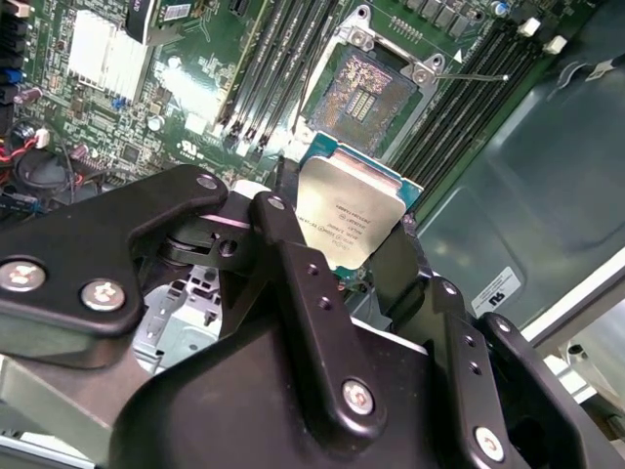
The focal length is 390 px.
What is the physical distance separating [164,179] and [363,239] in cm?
8.2

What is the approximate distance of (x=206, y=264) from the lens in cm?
10.5

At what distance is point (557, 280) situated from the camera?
0.542 feet

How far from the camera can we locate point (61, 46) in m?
0.249

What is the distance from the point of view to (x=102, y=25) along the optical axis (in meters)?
0.235

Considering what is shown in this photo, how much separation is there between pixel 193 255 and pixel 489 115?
9.18 inches

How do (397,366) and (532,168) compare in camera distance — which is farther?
(532,168)

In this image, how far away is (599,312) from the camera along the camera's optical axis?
0.152m

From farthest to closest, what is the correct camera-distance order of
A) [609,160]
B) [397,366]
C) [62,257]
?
[609,160], [397,366], [62,257]

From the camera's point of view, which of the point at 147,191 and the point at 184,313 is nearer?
the point at 147,191

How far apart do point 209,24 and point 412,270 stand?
204mm

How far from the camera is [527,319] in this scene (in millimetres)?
166

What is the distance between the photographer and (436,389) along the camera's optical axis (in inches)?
3.23

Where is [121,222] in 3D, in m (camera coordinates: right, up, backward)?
(-0.038, 0.002, -0.077)

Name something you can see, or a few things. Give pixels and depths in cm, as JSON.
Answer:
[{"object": "cpu", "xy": [352, 216], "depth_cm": 14.6}]

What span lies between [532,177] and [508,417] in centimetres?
16.1

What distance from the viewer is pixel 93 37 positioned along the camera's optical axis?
0.782 feet

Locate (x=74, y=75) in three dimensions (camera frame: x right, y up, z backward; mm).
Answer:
(-160, 106, -258)
